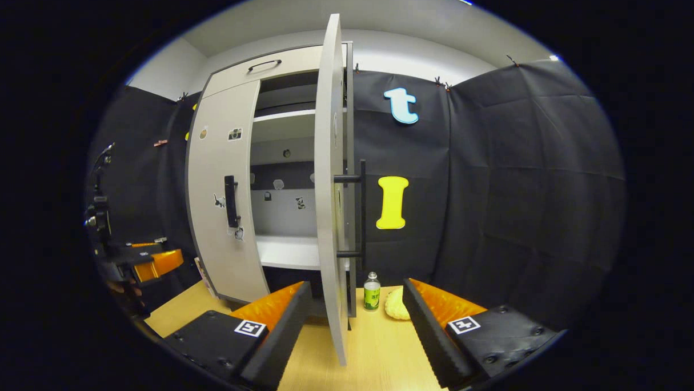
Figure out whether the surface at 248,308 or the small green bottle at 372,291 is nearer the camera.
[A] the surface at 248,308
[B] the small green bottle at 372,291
A
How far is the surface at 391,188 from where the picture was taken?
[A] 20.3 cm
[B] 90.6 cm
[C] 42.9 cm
B
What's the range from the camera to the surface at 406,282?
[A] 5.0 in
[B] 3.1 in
A
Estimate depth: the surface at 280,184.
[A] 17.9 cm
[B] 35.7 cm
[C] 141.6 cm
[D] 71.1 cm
D
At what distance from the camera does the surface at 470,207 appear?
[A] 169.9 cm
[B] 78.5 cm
B
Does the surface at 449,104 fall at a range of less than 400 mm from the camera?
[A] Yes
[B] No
B
